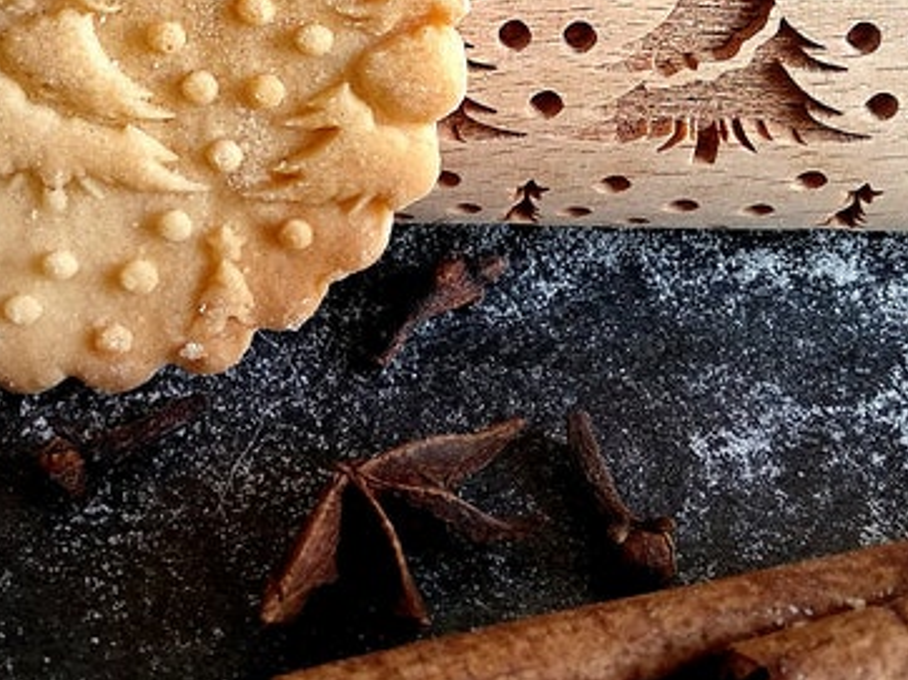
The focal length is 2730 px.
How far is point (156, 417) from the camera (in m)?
0.244
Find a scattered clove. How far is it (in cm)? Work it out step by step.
Position in the image: (618, 520)
Opposite edges: (568, 415), (663, 588)
Size in the image = √((663 − 568)² + (588 − 415)²) = 197 px
Real size ≈ 1.7 cm
Distance = focal length × real size / size in the image = 2730 × 1.7 / 197 = 23.6 cm
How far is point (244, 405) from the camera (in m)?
0.248
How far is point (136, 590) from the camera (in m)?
0.233
